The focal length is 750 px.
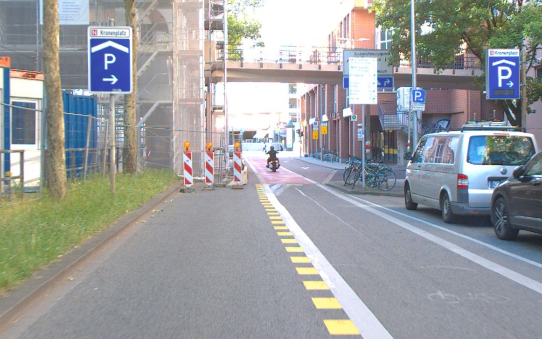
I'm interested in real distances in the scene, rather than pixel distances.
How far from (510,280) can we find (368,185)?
19.2 m

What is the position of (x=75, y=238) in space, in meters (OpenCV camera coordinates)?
(-2.75, 0.91, 10.69)

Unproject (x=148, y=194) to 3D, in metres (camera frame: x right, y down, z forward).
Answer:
(-3.18, 0.61, 19.62)

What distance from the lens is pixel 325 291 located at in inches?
320

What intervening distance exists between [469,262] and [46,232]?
5.73 meters

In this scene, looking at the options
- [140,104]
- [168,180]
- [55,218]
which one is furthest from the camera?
[140,104]

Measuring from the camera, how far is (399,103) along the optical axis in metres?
53.6

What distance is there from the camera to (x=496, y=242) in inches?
489

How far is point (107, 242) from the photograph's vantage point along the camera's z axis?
1136 centimetres

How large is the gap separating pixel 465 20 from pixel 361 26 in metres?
31.1

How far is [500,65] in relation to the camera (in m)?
23.5

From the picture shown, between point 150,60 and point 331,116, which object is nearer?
point 150,60

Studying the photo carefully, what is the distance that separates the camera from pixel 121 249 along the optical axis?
37.3ft

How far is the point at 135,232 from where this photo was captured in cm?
1326

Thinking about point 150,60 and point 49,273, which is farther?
point 150,60

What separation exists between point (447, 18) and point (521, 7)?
2.70 meters

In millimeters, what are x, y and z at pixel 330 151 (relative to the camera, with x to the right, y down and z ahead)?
(5577, -1642, 71275)

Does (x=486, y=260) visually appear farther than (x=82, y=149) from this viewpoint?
No

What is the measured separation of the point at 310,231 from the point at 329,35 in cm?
5758

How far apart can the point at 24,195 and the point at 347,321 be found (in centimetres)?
972

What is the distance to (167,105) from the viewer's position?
3704 centimetres

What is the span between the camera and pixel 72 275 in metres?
8.86

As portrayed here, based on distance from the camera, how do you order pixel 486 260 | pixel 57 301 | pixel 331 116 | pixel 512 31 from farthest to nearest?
pixel 331 116 > pixel 512 31 > pixel 486 260 > pixel 57 301
